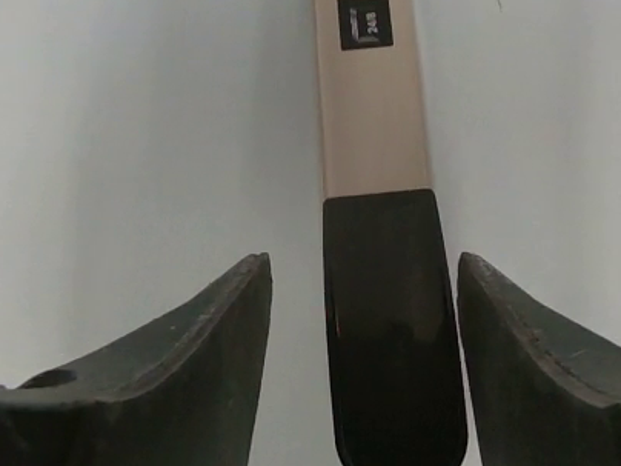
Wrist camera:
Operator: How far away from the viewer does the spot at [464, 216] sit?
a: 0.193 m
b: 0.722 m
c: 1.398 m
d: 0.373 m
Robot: a: 0.193 m
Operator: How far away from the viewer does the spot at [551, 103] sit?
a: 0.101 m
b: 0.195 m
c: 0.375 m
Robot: b: 0.195 m
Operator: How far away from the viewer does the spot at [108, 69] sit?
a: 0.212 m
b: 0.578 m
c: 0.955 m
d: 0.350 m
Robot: a: 0.212 m
